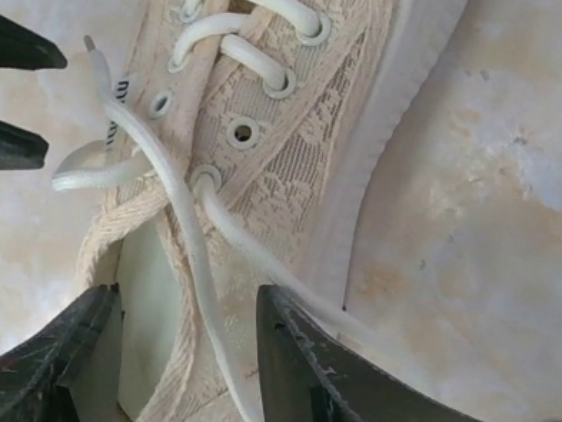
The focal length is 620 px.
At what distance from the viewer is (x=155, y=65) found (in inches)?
6.91

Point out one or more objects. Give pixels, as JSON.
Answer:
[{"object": "lace", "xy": [189, 222]}]

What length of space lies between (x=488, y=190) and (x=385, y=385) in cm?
12.0

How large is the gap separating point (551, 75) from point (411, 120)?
4.1cm

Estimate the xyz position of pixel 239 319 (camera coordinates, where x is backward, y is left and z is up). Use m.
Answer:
(-0.166, 0.012, -0.029)

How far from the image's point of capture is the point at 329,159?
6.40 inches

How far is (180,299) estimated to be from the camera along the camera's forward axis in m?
0.164

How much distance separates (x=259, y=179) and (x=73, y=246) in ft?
0.473

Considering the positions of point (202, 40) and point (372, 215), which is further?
point (372, 215)

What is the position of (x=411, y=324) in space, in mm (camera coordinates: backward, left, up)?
(-208, -41, -37)

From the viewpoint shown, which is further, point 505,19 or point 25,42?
point 505,19

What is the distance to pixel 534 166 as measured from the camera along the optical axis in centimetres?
19.0

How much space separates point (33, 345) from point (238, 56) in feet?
0.309

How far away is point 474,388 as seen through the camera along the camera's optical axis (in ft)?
0.661

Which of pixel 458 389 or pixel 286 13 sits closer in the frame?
pixel 286 13

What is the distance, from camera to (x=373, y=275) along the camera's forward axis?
21.3cm

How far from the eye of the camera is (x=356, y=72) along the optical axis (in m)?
0.159

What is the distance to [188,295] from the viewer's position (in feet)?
0.533
